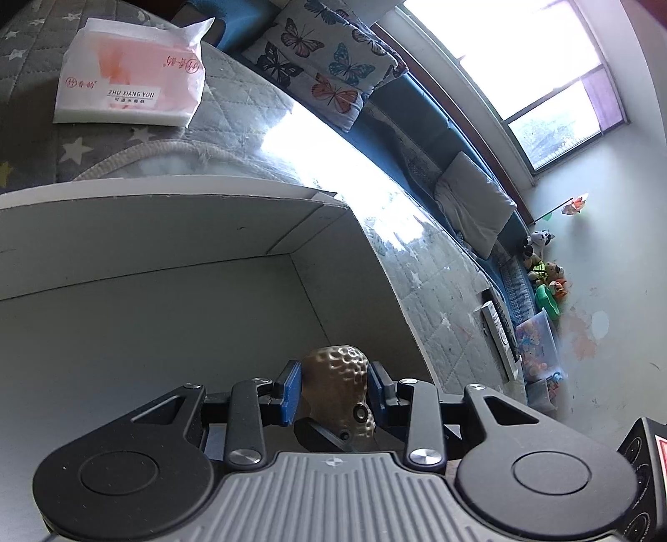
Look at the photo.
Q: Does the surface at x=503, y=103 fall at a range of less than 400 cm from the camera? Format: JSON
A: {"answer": true}
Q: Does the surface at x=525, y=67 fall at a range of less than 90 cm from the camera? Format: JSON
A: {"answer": false}
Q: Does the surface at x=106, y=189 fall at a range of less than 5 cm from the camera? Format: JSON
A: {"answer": false}
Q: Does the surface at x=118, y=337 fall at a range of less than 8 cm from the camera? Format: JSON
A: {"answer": false}
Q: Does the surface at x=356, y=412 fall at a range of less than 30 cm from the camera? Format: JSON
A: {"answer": true}
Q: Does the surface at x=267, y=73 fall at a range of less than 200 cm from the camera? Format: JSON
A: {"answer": true}
